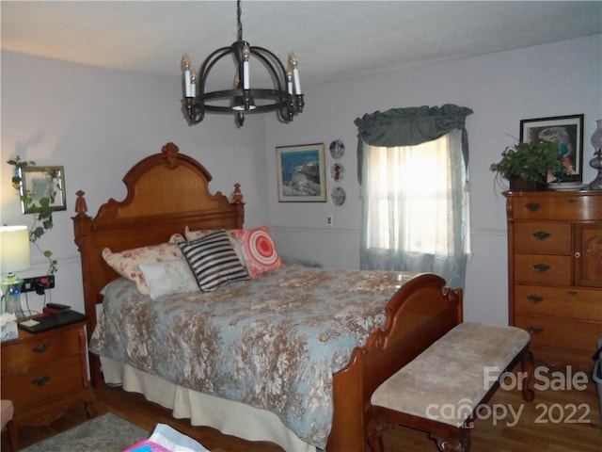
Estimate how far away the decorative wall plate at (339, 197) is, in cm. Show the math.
Edge pixels: (338, 186), (338, 206)
Physical span ≈ 19.4 cm
Span in the image = 206 - 186 = 20 px
Focal length ≈ 480 px
Depth = focal length · physical span / span in the image = 480 · 19.4 / 20 = 465.6 cm
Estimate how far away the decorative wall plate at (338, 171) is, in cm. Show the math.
Edge pixels: (337, 162), (337, 181)
Physical span ≈ 18.8 cm
Span in the image = 181 - 162 = 19 px
Depth = focal length · physical span / span in the image = 480 · 18.8 / 19 = 474.9 cm
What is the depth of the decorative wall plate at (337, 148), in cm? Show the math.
Edge pixels: (337, 139), (337, 159)
Physical span ≈ 19.3 cm
Span in the image = 159 - 139 = 20 px
Depth = focal length · physical span / span in the image = 480 · 19.3 / 20 = 463.2 cm
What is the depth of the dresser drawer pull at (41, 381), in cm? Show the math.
Edge pixels: (32, 383), (50, 376)
Physical span ≈ 11.6 cm
Span in the image = √((50 - 32)² + (383 - 376)²) = 19 px
Depth = focal length · physical span / span in the image = 480 · 11.6 / 19 = 293.1 cm
